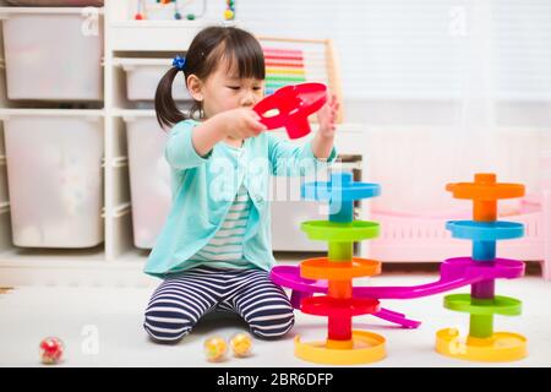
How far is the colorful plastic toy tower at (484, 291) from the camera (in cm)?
103.0
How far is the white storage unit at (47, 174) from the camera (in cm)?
169.2
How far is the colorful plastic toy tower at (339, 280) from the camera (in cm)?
101.9
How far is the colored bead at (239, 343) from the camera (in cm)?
103.1
